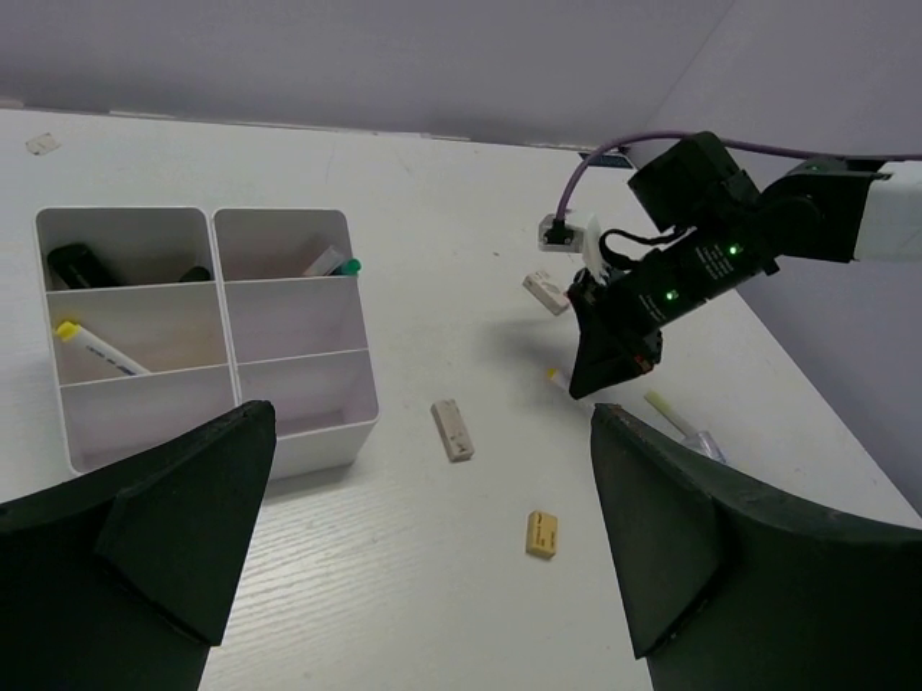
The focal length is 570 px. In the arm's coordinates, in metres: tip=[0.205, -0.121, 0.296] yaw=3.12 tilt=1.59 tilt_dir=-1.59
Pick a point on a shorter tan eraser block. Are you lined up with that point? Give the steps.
Shorter tan eraser block: at (542, 524)
Spot straight below the gripper: (272, 653)
Offset right in the picture ≈ 0.195 m
Offset up in the picture ≈ 0.111 m
Picture right, in the arm's axes = (cos(yaw), sin(yaw)) = (cos(3.12), sin(3.12)) = (-1.000, 0.022)
Picture up, in the arm's axes = (-sin(yaw), cos(yaw)) = (-0.022, -1.000)
Move = offset right * picture right + offset up * picture up = 0.195 * (-1.000, 0.022) + 0.111 * (-0.022, -1.000) = (-0.197, -0.107) m
New position = tip + move = (0.205, -0.121) + (-0.197, -0.107) = (0.008, -0.228) m
Distance to move = sqrt((-0.197)^2 + (-0.107)^2) = 0.224 m
Lined up (within 0.02 m)? 0.224 >= 0.02, so no
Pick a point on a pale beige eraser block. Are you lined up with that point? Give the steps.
Pale beige eraser block: at (453, 431)
Spot straight below the gripper: (272, 653)
Offset right in the picture ≈ 0.115 m
Offset up in the picture ≈ 0.184 m
Picture right, in the arm's axes = (cos(yaw), sin(yaw)) = (cos(3.12), sin(3.12)) = (-1.000, 0.022)
Picture up, in the arm's axes = (-sin(yaw), cos(yaw)) = (-0.022, -1.000)
Move = offset right * picture right + offset up * picture up = 0.115 * (-1.000, 0.022) + 0.184 * (-0.022, -1.000) = (-0.119, -0.181) m
New position = tip + move = (0.205, -0.121) + (-0.119, -0.181) = (0.086, -0.302) m
Distance to move = sqrt((-0.119)^2 + (-0.181)^2) = 0.217 m
Lined up (within 0.02 m)? 0.217 >= 0.02, so no
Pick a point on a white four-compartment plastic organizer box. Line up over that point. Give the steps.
White four-compartment plastic organizer box: at (188, 315)
Spot straight below the gripper: (272, 653)
Offset right in the picture ≈ -0.105 m
Offset up in the picture ≈ 0.177 m
Picture right, in the arm's axes = (cos(yaw), sin(yaw)) = (cos(3.12), sin(3.12)) = (-1.000, 0.022)
Picture up, in the arm's axes = (-sin(yaw), cos(yaw)) = (-0.022, -1.000)
Move = offset right * picture right + offset up * picture up = -0.105 * (-1.000, 0.022) + 0.177 * (-0.022, -1.000) = (0.101, -0.179) m
New position = tip + move = (0.205, -0.121) + (0.101, -0.179) = (0.306, -0.300) m
Distance to move = sqrt(0.101^2 + (-0.179)^2) = 0.206 m
Already lined up (within 0.02 m)? 0.206 >= 0.02, so no
